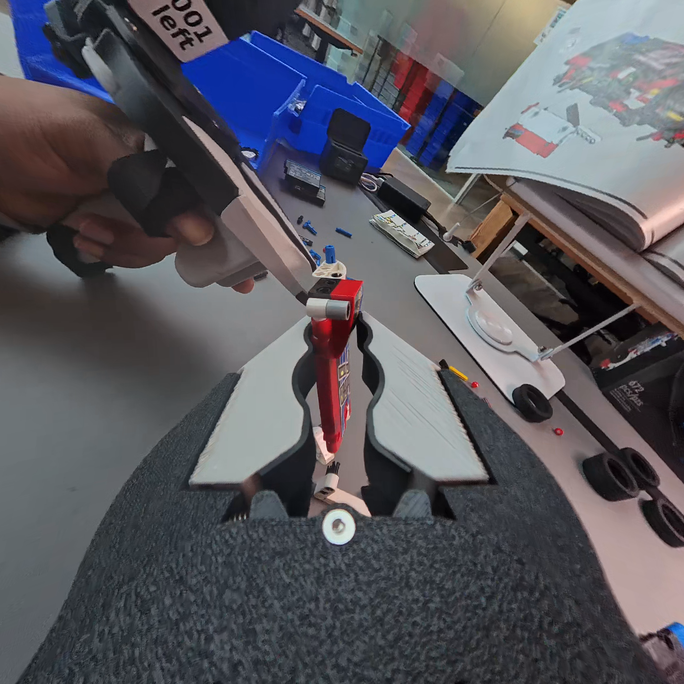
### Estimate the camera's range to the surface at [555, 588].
Along the camera's viewing axis, the surface at [555, 588] is 4.7 centimetres out.

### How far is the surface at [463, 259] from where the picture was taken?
The surface at [463, 259] appears at a camera distance of 55.6 centimetres.

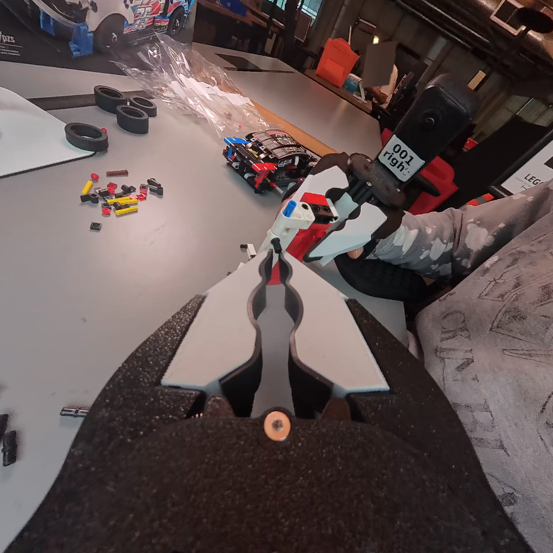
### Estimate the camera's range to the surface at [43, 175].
Along the camera's viewing axis, the surface at [43, 175] is 24.8 centimetres out.

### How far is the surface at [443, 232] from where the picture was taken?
The surface at [443, 232] appears at a camera distance of 36.9 centimetres.

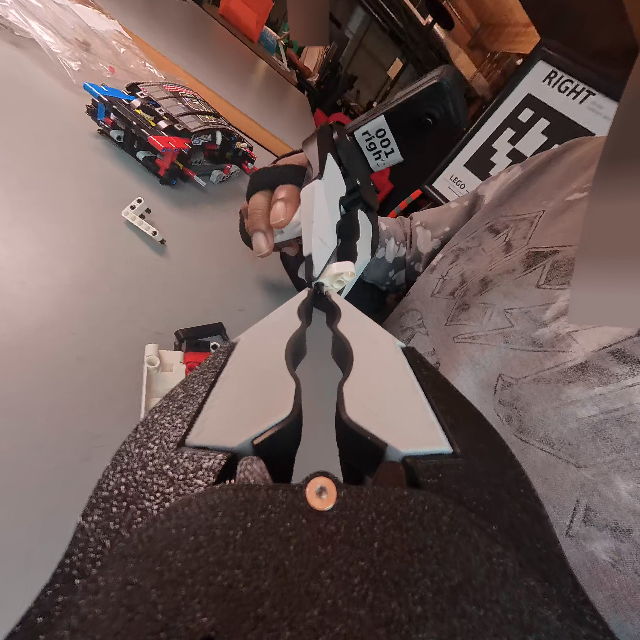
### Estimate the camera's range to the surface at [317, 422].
Along the camera's viewing axis, the surface at [317, 422] is 22.8 centimetres out.

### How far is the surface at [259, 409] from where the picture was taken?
The surface at [259, 409] appears at a camera distance of 7.2 centimetres.

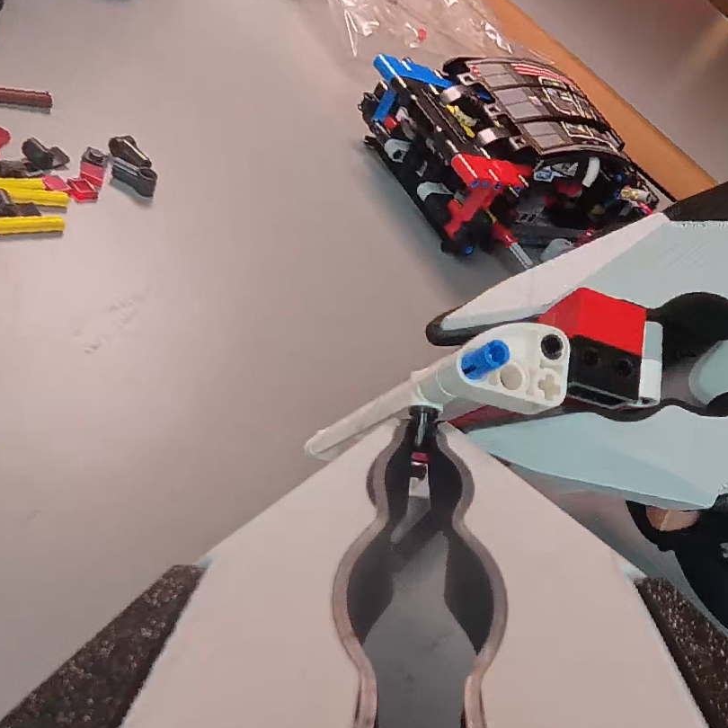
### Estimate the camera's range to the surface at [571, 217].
Along the camera's viewing axis, the surface at [571, 217] is 48.2 centimetres out.

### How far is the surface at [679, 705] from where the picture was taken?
The surface at [679, 705] appears at a camera distance of 6.9 centimetres.

